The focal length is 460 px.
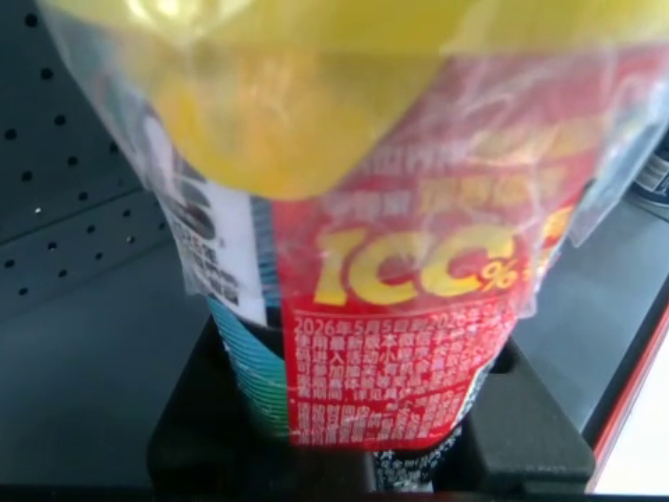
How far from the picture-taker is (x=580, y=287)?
1.282ft

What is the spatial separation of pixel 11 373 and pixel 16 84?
0.16 meters

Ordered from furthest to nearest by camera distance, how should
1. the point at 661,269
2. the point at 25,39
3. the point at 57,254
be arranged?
the point at 661,269 → the point at 57,254 → the point at 25,39

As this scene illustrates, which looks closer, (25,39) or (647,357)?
(25,39)

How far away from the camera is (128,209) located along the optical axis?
299 millimetres

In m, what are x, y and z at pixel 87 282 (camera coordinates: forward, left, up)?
(0.303, 0.169, -0.021)

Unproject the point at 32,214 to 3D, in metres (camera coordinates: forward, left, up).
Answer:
(0.248, 0.171, 0.021)

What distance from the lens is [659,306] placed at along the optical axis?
39.5cm

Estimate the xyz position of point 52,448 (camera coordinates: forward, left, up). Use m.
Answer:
(0.227, 0.147, -0.103)

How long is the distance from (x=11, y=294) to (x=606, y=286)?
44.6cm

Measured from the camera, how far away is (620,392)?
0.32 meters

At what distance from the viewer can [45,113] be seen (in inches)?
8.85

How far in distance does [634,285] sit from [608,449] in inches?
6.93

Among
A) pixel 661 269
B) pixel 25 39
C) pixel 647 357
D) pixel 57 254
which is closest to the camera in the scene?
pixel 25 39

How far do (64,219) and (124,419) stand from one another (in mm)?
123

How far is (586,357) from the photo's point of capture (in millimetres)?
334

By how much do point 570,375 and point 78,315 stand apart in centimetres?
32.9

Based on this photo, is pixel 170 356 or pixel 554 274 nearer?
pixel 170 356

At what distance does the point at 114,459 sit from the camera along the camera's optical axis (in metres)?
0.23

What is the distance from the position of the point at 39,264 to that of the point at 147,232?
73mm

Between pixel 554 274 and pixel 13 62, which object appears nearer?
pixel 13 62

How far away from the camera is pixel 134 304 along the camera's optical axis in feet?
0.98

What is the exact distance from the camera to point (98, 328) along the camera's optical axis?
280mm
